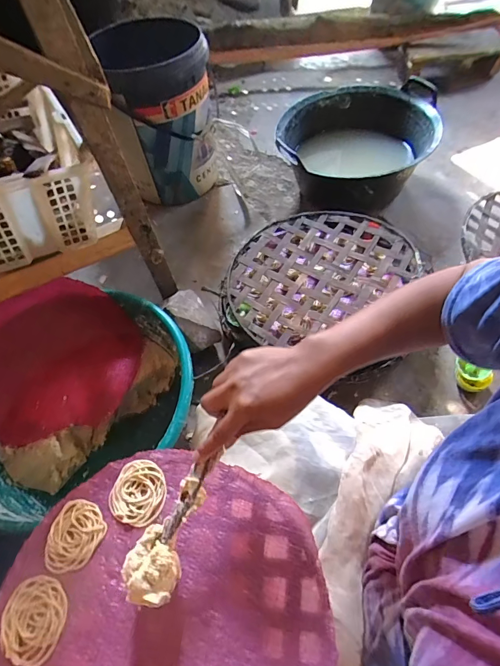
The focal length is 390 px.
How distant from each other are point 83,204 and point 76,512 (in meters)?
0.476

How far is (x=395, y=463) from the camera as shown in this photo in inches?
21.57

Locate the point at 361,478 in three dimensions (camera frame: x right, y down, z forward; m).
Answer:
(0.149, 0.194, 0.517)

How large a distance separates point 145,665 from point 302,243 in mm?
782

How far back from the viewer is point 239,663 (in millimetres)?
384

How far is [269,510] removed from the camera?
0.454 m

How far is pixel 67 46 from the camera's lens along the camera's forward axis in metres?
0.512

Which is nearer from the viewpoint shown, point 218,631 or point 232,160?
point 218,631

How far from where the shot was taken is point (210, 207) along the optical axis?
116.4 centimetres

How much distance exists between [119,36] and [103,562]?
1.204 m

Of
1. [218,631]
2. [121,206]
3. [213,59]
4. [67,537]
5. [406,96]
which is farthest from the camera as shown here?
[213,59]

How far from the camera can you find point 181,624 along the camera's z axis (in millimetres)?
406

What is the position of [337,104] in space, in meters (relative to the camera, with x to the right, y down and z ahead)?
(0.255, -0.668, 1.137)

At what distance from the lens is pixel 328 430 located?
618 mm

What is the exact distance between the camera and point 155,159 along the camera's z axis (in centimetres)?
106.7

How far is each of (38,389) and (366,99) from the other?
1.131 metres

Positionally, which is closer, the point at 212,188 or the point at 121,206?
the point at 121,206

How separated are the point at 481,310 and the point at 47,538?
0.536 m

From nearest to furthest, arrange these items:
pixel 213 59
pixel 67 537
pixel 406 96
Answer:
pixel 67 537 < pixel 406 96 < pixel 213 59

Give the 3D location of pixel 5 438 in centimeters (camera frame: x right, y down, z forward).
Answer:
(-45.7, 19.8, 72.5)

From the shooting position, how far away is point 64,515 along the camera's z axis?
1.536 feet

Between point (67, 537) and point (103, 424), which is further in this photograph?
point (103, 424)

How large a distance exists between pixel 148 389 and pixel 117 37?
932 mm
